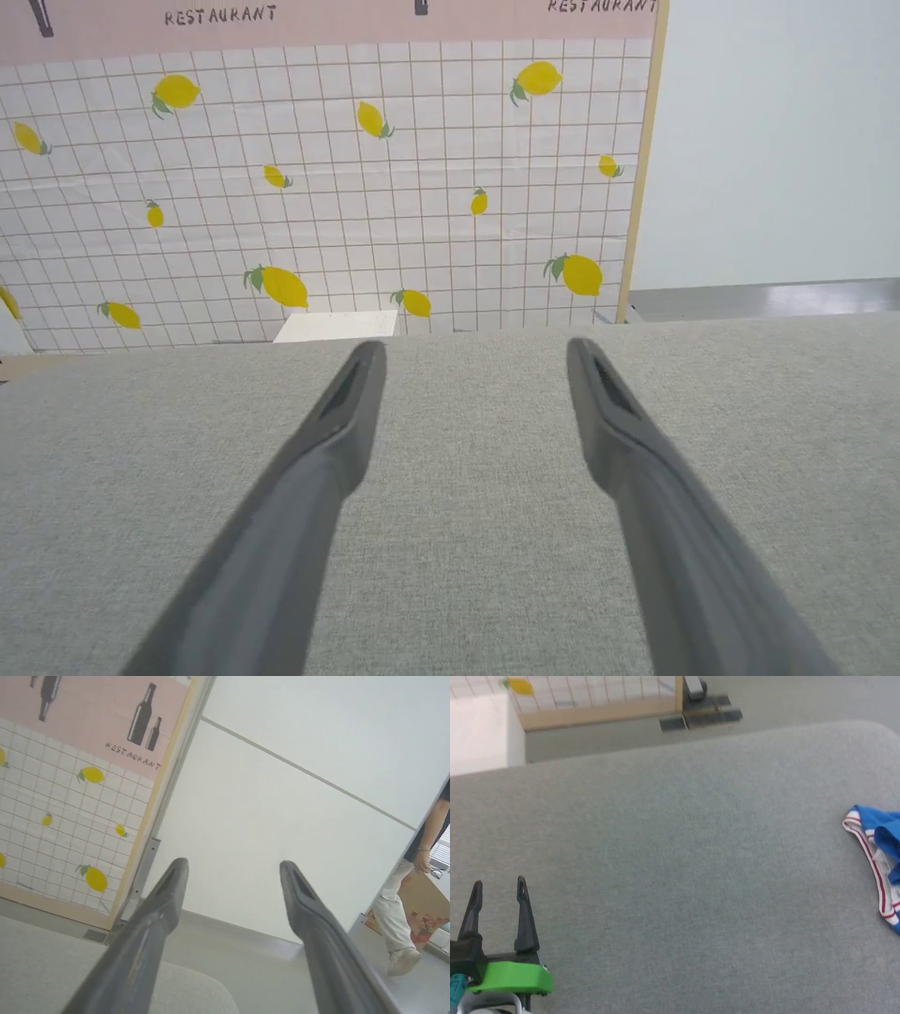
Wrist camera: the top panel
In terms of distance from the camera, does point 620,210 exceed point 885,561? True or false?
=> true
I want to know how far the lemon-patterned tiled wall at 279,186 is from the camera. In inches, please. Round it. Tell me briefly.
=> 32 inches.
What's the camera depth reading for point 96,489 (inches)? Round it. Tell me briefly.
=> Around 10 inches.
